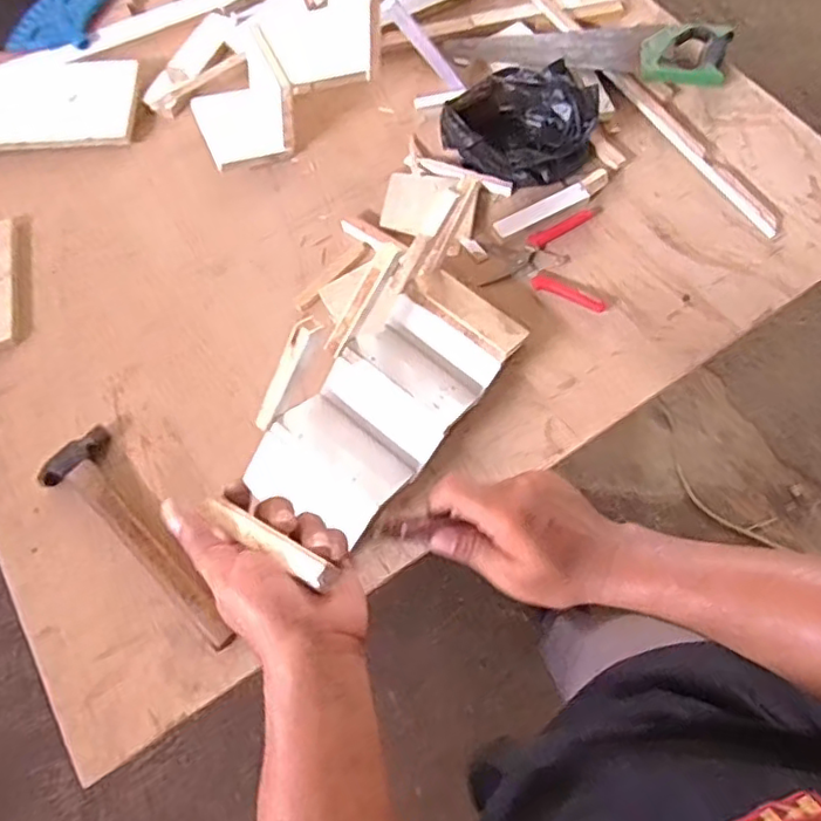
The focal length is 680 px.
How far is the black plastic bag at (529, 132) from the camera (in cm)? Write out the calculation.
Edges: (440, 123), (598, 123)
Physical span ≈ 22.3 cm
Apparent span = 598 - 440 = 158 px
Distance from the camera = focal length * physical span / apparent span = 680 * 22.3 / 158 = 96.0 cm
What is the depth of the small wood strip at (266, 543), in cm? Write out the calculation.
Edges: (204, 503), (332, 582)
Physical span ≈ 9.6 cm
Apparent span = sqrt((332 - 204)^2 + (582 - 503)^2) = 150 px
Distance from the camera = focal length * physical span / apparent span = 680 * 9.6 / 150 = 43.5 cm
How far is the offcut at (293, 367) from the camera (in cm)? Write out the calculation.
Edges: (314, 319), (258, 429)
Physical span ≈ 12.9 cm
Apparent span = sqrt((314 - 258)^2 + (429 - 319)^2) = 123 px
Distance from the camera = focal length * physical span / apparent span = 680 * 12.9 / 123 = 71.3 cm
